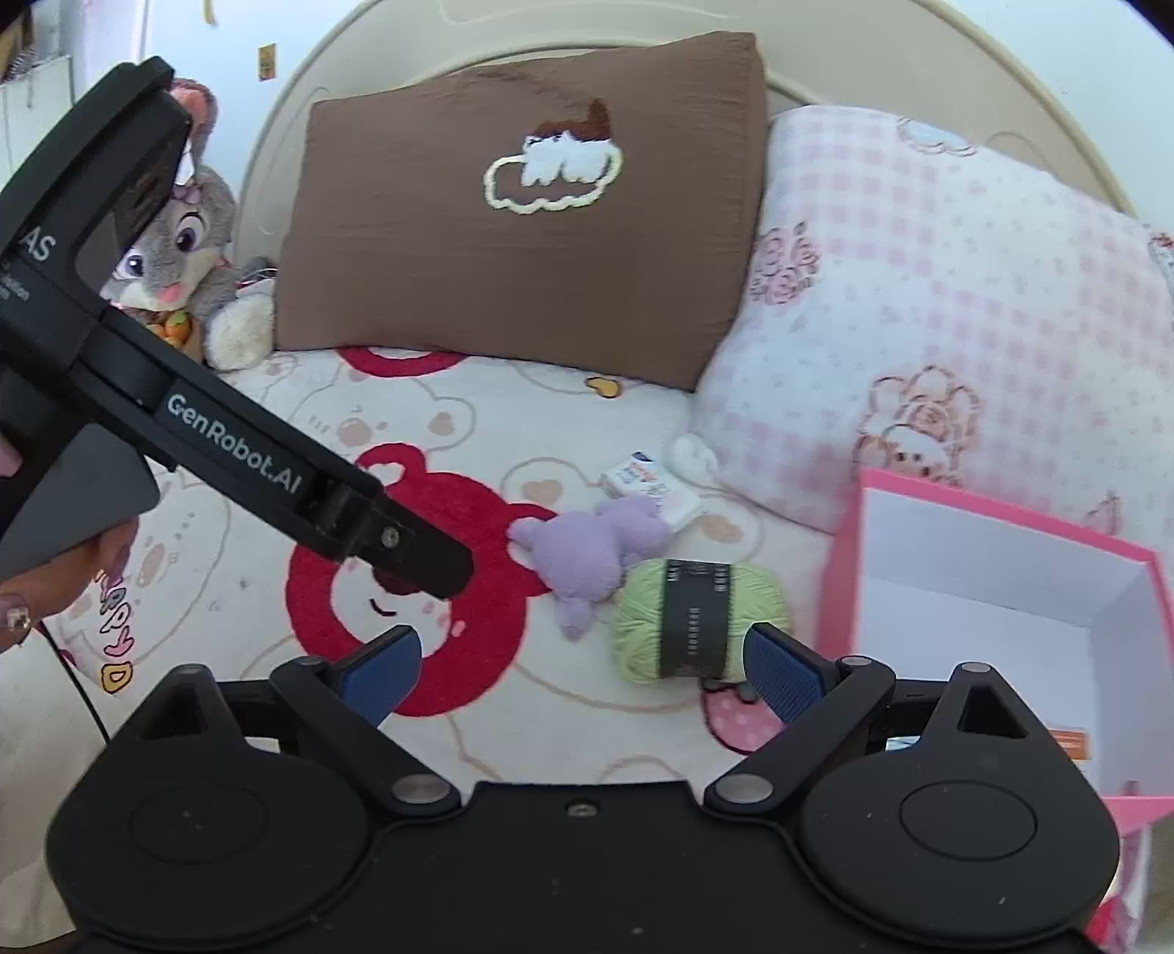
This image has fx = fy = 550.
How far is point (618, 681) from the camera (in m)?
0.353
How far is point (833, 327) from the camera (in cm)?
39.1
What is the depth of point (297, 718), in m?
0.068
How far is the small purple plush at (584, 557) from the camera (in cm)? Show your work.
Physical span: about 9.8 cm
Opposite edges: (543, 581), (658, 515)
Span in pixels = sqrt((658 - 543)^2 + (581 - 515)^2) = 133 px
Distance from the camera = focal length * physical span / span in pixels = 550 * 9.8 / 133 = 40.5 cm
